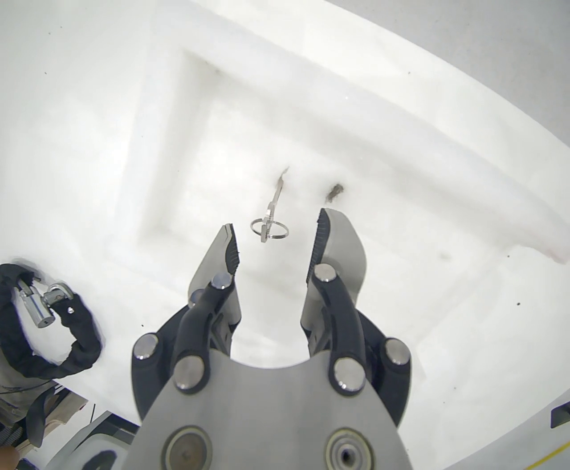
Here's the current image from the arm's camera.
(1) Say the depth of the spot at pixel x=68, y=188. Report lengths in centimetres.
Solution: 19.0 cm
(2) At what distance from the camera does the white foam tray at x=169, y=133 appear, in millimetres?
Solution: 159 mm
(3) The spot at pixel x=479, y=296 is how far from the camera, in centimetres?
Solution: 16.4 cm
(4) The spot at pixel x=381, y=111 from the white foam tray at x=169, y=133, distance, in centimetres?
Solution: 15.0 cm
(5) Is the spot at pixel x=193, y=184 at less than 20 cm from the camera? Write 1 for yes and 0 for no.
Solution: 1
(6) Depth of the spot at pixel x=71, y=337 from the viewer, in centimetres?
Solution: 27.7 cm
